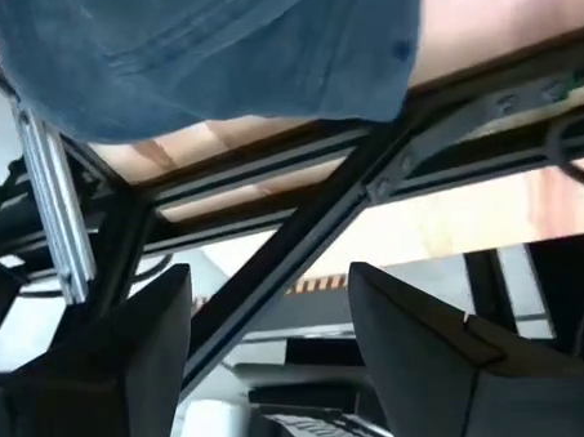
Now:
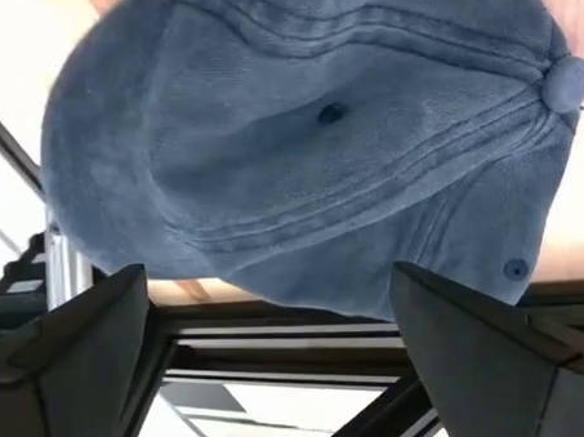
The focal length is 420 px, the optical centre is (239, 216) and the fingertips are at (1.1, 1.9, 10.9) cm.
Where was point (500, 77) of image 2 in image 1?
out of view
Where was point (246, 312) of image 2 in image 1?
[206, 168]
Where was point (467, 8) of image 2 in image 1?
out of view
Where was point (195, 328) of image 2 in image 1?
[164, 191]
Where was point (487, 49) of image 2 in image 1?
out of view
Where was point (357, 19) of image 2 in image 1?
out of view
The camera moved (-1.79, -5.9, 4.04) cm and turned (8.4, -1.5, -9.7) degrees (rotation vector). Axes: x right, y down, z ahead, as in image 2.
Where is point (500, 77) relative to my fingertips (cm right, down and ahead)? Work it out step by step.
In image 1: out of view, so can't triangulate
Depth ≈ 13.6 cm
Right of the camera ≈ 8.6 cm
Down from the camera ≈ -4.6 cm
Offset = (right, down, depth) - fingertips = (8.6, -4.6, 13.6) - (1.1, 1.9, 10.9) = (7.5, -6.5, 2.7) cm
Would closing now pinch that exact spot? no
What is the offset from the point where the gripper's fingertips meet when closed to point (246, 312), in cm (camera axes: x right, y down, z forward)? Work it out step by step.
In image 1: (206, 168)
Lens distortion: small
Without the rotation = (206, 168) rotated by (-8.4, 1.5, 9.7) degrees = (220, 226)
Shift in y = 226 - 312 = -86 px
Pixels from centre = 226 - 216 = 10 px
Depth = (focal length * move down - pixels from centre * move ahead) / shift = (420 * (-5.9) - 10 * 4.04) / (-86) = (-2478 - 40.4) / (-86) = -2518.4 / (-86) = 29.3 cm
Right of the camera = (x - centre x) * depth / focal length = (246 - 239) * 29.3 / 420 = 0.5 cm
Down from the camera = (y - centre y) * depth / focal length = (312 - 216) * 29.3 / 420 = 6.7 cm
Offset = (right, down, depth) - fingertips = (0.5, 6.7, 29.3) - (1.1, 1.9, 10.9) = (-0.6, 4.8, 18.4) cm
Would closing now pinch that exact spot? no
